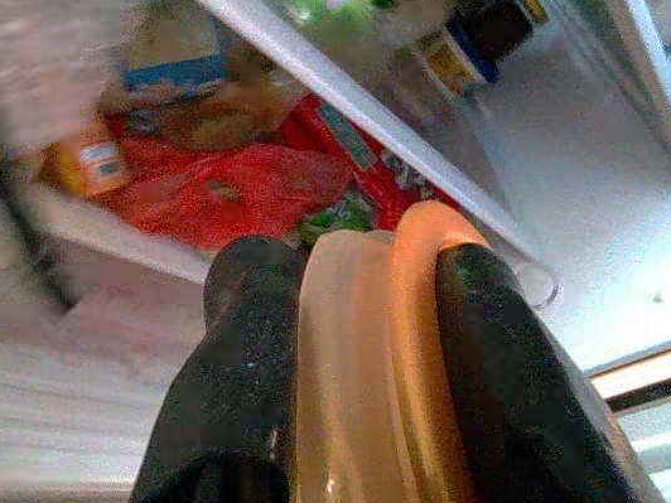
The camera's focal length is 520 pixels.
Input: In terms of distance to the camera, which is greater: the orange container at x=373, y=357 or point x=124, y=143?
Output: point x=124, y=143
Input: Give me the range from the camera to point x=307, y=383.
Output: 73 millimeters
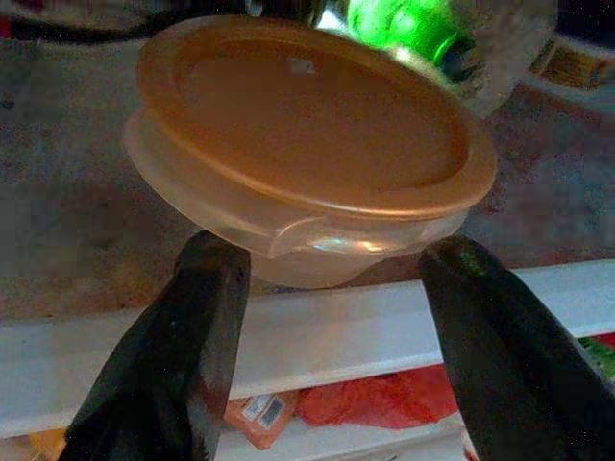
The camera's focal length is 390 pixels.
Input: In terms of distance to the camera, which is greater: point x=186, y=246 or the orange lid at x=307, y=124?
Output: the orange lid at x=307, y=124
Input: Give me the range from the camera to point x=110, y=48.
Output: 247 millimeters
